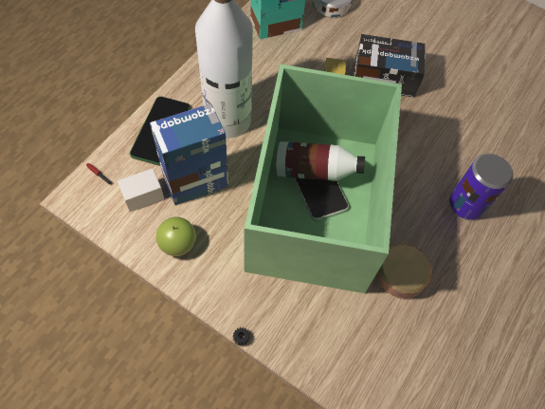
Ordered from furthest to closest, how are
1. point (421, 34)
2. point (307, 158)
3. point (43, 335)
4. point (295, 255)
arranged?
point (43, 335) → point (421, 34) → point (307, 158) → point (295, 255)

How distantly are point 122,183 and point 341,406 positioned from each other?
49.8 centimetres

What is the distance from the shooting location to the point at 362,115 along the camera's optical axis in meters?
0.964

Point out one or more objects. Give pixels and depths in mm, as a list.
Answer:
- bottle (317, 161): 926 mm
- box (141, 190): 923 mm

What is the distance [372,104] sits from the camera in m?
0.935

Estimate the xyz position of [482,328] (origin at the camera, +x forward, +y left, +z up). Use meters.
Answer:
(0.883, -0.337, -0.199)

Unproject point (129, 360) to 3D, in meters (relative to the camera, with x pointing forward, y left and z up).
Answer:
(1.539, 0.396, -0.430)

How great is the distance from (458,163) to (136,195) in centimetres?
58.5

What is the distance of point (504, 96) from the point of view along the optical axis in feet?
3.629

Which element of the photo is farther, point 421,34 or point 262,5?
point 421,34

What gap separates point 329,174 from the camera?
0.931m

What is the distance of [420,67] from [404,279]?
41.6cm

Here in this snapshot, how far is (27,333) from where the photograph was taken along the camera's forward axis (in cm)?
156.0

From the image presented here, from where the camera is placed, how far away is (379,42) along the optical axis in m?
1.063

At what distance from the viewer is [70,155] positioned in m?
1.833

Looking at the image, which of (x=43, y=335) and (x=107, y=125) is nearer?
(x=43, y=335)

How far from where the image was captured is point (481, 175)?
2.863ft

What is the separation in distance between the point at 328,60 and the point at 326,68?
22 millimetres
